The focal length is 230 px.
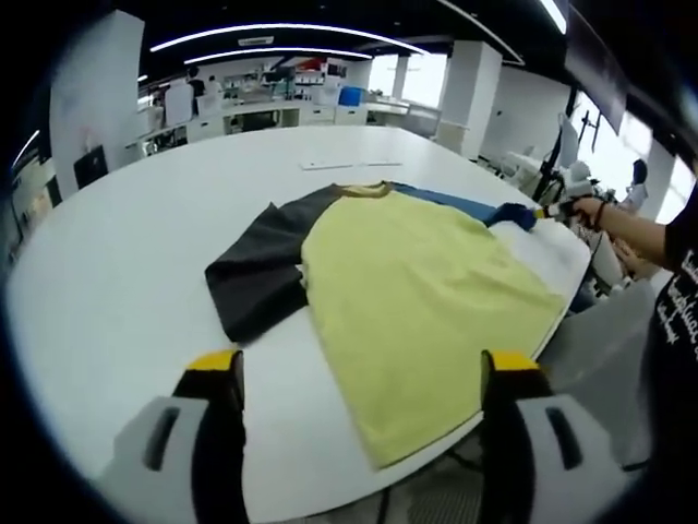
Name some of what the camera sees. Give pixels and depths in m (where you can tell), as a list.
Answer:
- blue sleeve [464, 204]: 0.493 m
- white table [120, 229]
- thin white strip [344, 164]: 0.586 m
- dark grey sleeve [256, 273]: 0.259 m

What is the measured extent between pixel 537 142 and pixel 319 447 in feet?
17.375

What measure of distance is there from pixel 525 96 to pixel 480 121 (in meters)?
1.361

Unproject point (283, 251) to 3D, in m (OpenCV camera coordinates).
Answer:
(-0.099, -0.008, 0.290)

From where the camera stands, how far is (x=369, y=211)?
0.399 m

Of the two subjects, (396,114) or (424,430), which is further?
(396,114)

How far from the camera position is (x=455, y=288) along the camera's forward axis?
0.285 m

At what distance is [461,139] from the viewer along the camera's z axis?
349.0cm

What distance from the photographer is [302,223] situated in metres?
0.351

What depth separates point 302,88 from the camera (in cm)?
449.1

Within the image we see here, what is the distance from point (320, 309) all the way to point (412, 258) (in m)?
0.152

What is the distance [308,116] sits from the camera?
2.054 meters

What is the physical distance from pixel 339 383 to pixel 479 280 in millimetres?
239

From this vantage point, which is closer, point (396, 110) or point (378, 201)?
point (378, 201)

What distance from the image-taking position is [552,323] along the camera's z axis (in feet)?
0.814

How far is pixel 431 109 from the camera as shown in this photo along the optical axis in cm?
237.1

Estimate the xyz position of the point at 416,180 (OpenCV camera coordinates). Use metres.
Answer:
(0.148, -0.200, 0.564)

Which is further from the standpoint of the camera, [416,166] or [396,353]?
[416,166]
